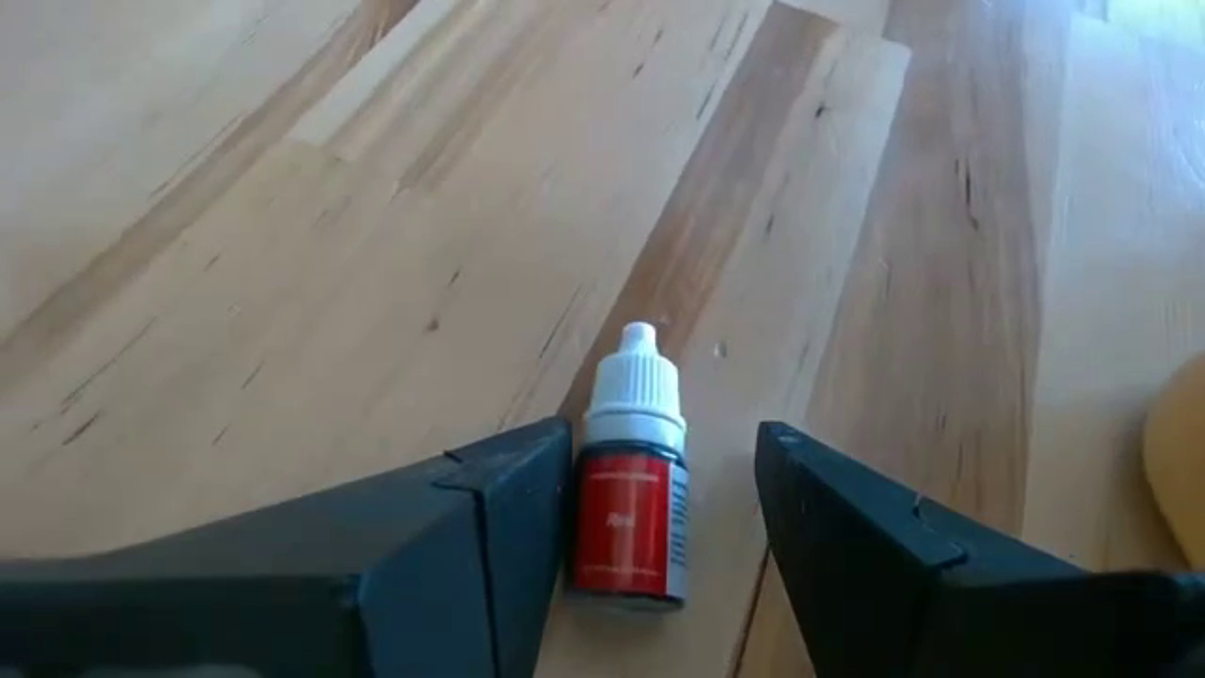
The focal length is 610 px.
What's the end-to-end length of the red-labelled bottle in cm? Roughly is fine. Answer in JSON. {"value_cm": 5}
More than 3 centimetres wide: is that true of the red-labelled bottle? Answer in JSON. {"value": false}
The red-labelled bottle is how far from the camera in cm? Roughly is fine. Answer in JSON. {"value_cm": 9}
